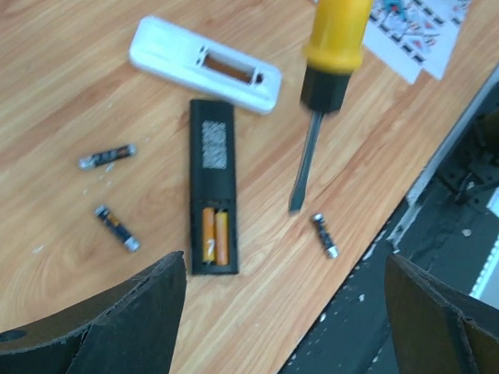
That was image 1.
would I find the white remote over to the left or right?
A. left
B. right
A
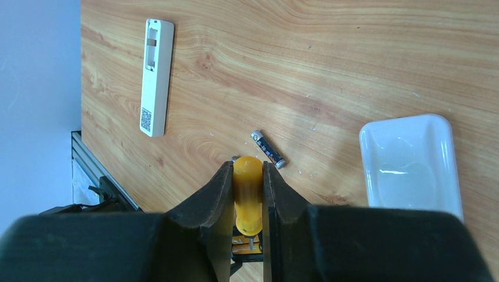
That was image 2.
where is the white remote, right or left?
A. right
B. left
B
